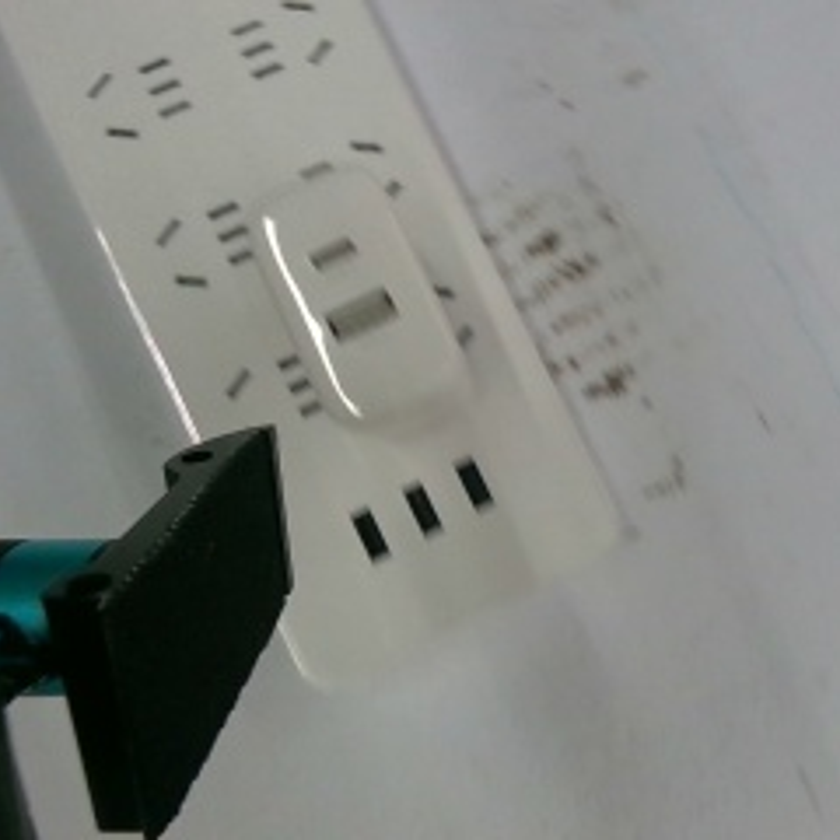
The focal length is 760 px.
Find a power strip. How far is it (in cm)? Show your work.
Location: (236, 138)
Opposite edges: (148, 345), (455, 194)
Span in the image = sqrt((455 - 148)^2 + (345 - 194)^2) = 342 px
True span: about 8.5 cm
Distance from the camera = focal length * true span / span in the image = 760 * 8.5 / 342 = 18.9 cm
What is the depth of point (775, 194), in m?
0.23
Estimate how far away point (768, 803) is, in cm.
21.2
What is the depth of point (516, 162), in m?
0.23
